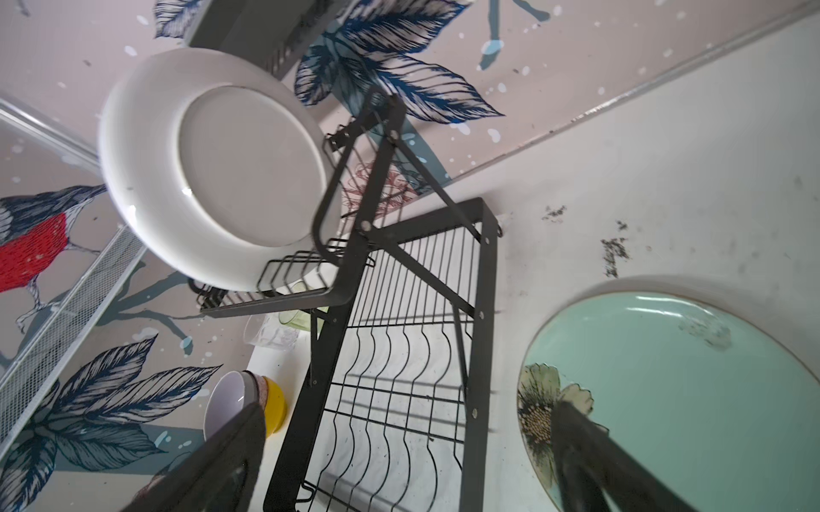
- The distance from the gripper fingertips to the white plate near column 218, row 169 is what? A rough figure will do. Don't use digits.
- two hundred thirty-three millimetres
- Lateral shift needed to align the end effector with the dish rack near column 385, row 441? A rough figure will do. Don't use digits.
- left: twenty-seven millimetres
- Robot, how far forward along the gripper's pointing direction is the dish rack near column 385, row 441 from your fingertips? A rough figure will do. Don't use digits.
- one hundred sixty-nine millimetres
